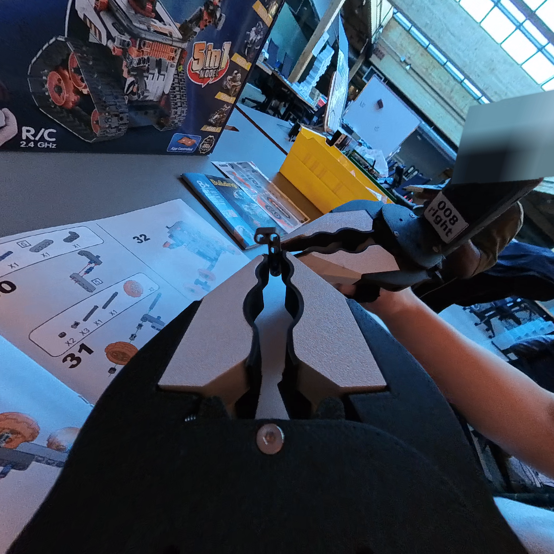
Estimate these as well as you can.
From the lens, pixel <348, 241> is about 20.7 centimeters away.
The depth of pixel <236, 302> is 9.4 centimeters.
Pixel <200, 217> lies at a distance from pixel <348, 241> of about 16.2 centimeters.
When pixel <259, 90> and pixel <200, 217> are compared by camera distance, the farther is pixel <259, 90>.
